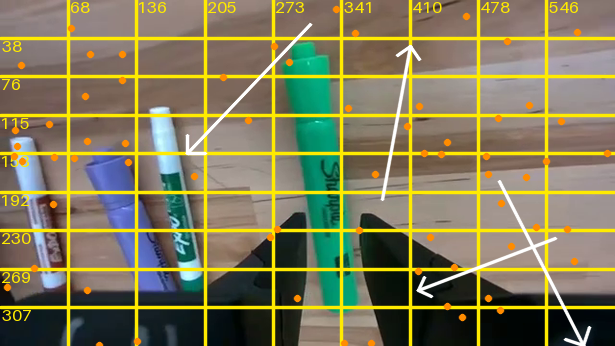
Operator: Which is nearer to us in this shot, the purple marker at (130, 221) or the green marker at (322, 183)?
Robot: For the purple marker at (130, 221) versus the green marker at (322, 183), closer to the camera is the green marker.
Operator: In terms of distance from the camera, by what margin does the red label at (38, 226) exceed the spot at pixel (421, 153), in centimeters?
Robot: Compared with the spot at pixel (421, 153), the red label at (38, 226) is farther from the lens by 3.4 cm.
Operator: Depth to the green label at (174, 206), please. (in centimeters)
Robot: From where the picture was taken, the green label at (174, 206) is about 15.1 cm away.
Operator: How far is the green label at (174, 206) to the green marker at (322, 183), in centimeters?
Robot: The real-world distance between the green label at (174, 206) and the green marker at (322, 183) is approximately 7.6 cm.
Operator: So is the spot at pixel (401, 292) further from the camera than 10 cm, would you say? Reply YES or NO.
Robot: NO
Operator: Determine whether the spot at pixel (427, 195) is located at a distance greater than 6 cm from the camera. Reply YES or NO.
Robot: YES
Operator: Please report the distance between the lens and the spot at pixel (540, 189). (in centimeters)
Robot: The distance between the lens and the spot at pixel (540, 189) is 13.5 cm.
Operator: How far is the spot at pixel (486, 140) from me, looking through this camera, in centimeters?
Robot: The image puts the spot at pixel (486, 140) at a depth of 13.1 cm.
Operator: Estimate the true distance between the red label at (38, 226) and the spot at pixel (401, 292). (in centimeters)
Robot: The vector from the red label at (38, 226) to the spot at pixel (401, 292) has a length of 19.8 cm.
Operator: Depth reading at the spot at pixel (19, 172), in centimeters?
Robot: The depth of the spot at pixel (19, 172) is 16.0 cm.
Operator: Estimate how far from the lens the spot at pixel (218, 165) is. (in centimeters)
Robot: The z-distance from the camera to the spot at pixel (218, 165) is 15.2 cm.
